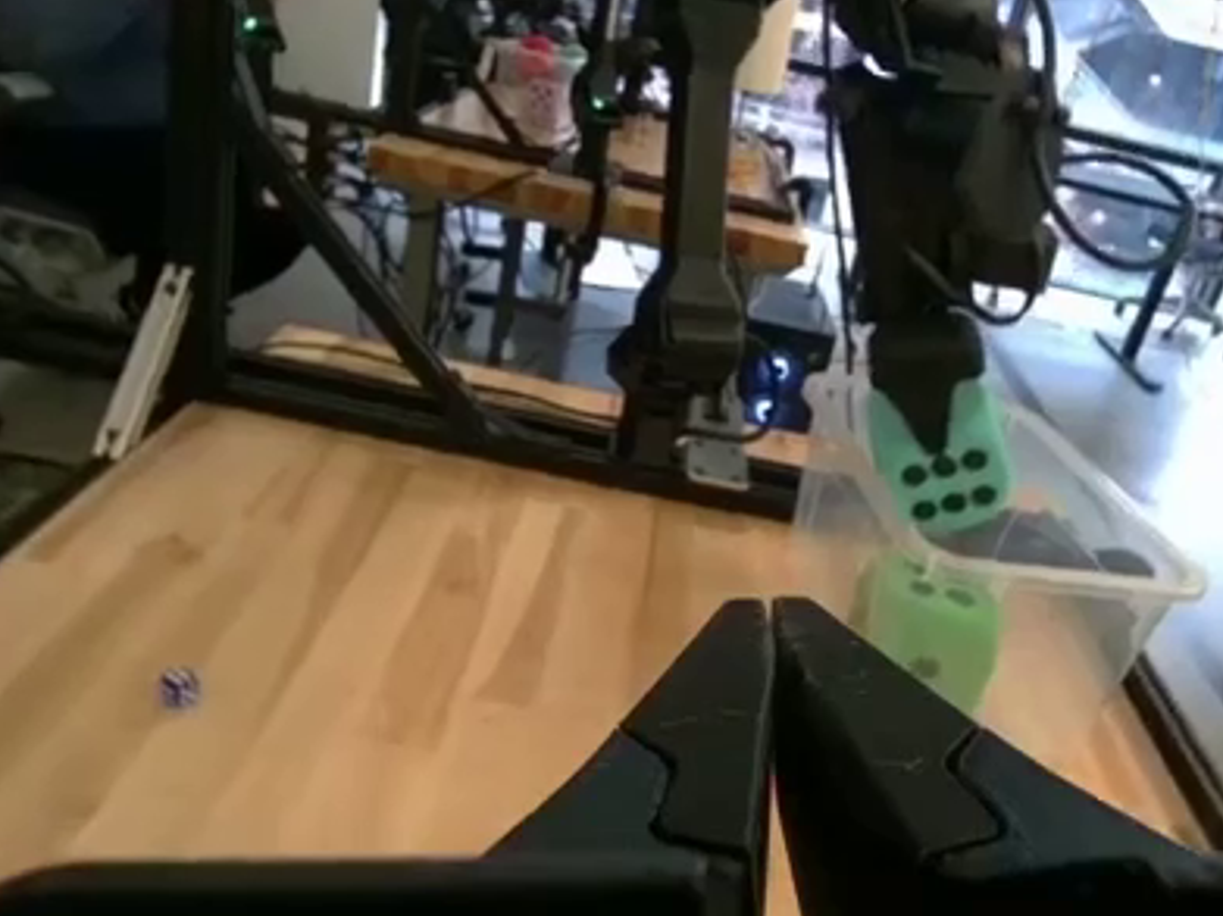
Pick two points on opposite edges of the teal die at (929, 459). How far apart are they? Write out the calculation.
Real size ≈ 6.8 cm
Endpoints: (880, 468), (1004, 448)
Size in the image = √((1004 - 880)² + (468 - 448)²) = 126 px
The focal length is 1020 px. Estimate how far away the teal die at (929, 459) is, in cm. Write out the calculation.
Depth = focal length · real size / size in the image = 1020 · 6.8 / 126 = 55.0 cm
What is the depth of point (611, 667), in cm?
61.8
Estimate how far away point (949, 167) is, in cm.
51.0
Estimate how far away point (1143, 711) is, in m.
0.69
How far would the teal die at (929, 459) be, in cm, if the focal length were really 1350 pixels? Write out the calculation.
Depth = focal length · real size / size in the image = 1350 · 6.8 / 126 = 72.9 cm
